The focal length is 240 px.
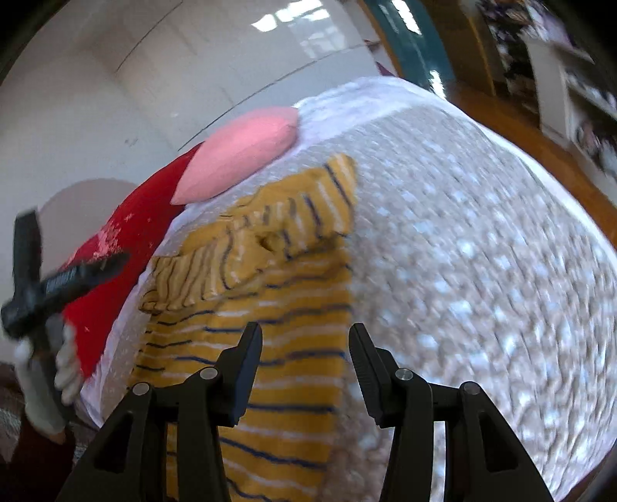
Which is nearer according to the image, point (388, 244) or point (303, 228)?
point (388, 244)

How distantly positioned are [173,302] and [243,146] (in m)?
0.393

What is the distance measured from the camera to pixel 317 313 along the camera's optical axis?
0.211 m

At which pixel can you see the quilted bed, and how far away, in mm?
[463, 251], 176 mm

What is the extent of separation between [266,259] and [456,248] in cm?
21.1

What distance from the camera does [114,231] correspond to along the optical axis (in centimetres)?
58.2

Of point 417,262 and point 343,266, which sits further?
point 343,266

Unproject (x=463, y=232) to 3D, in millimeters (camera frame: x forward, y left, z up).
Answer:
(186, -150, 32)

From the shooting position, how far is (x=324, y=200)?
0.289 metres

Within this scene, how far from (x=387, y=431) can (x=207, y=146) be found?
2.331 feet

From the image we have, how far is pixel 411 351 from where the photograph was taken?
6.01 inches

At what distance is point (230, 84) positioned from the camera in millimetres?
1529

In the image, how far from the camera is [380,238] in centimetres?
23.9

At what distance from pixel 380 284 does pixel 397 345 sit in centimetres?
6.1

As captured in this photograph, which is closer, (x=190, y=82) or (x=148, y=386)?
(x=148, y=386)

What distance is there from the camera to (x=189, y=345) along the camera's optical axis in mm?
264

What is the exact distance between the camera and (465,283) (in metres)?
0.160

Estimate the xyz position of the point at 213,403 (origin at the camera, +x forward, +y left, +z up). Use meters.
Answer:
(0.066, 0.030, -0.046)
